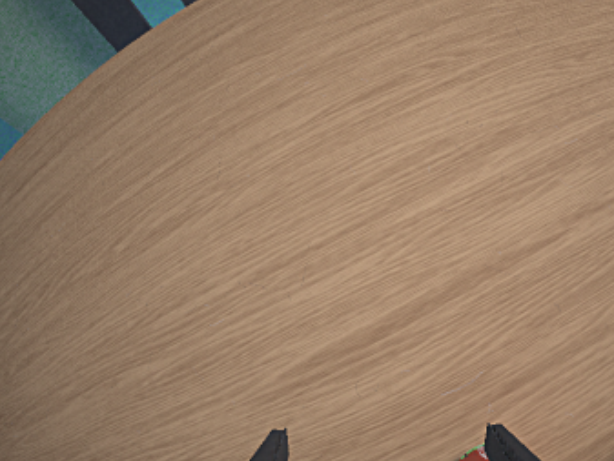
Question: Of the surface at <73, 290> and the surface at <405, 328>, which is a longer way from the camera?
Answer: The surface at <73, 290>

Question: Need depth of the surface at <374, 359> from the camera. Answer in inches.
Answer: Roughly 11.5 inches

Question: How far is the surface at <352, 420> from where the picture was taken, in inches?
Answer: Roughly 11.0 inches

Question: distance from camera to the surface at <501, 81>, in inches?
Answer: Roughly 14.0 inches

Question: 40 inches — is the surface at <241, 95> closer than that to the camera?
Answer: Yep

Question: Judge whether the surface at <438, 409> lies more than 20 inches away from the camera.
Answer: Nope

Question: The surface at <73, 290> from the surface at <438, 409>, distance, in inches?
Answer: Roughly 16.8 inches

